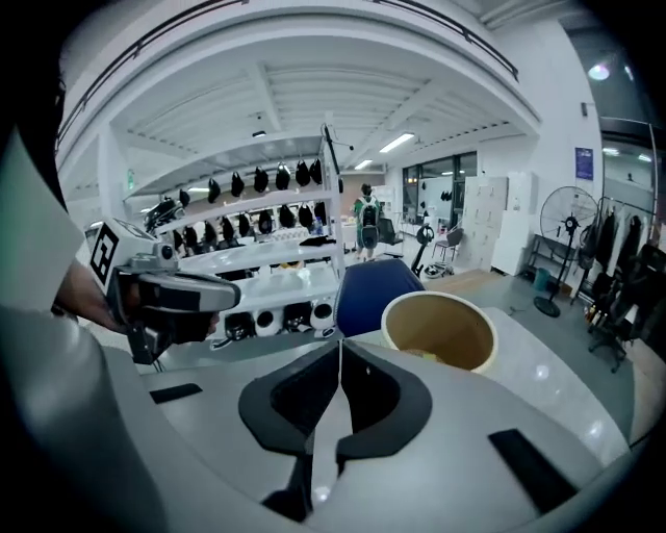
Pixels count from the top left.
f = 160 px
* **point [433, 141] or point [446, 276] in front:** point [446, 276]
* **farther object (point [310, 332] | point [428, 148]):** point [428, 148]
* **point [375, 123] depth (from camera) (feet):** 8
* **camera-to-point [291, 338] distance (feet):** 4
